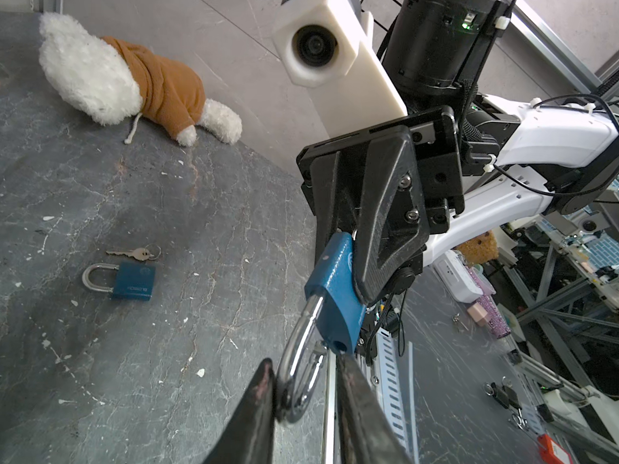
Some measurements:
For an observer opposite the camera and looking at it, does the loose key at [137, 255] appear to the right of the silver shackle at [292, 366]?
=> yes
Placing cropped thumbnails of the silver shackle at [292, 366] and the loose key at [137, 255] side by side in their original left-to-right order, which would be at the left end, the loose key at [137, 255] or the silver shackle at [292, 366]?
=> the loose key
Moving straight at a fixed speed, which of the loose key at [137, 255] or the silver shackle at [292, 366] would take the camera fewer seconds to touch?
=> the silver shackle
